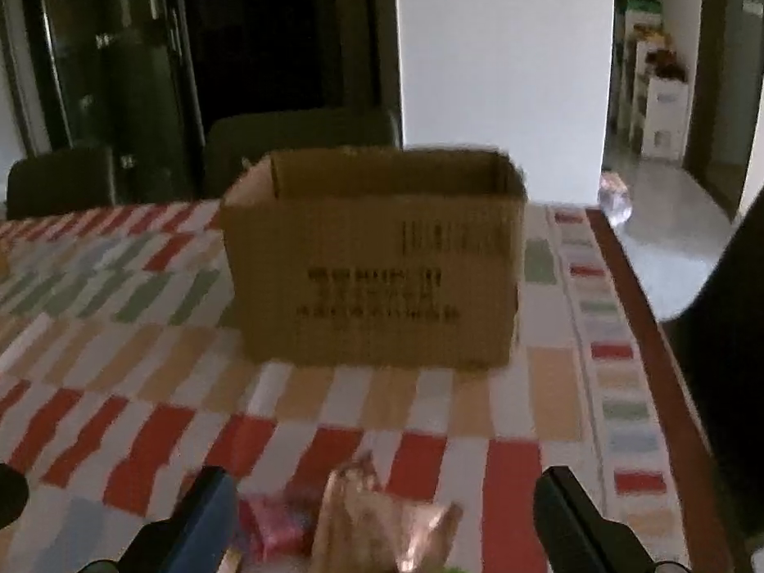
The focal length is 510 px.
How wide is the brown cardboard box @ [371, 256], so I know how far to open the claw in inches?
8.9 inches

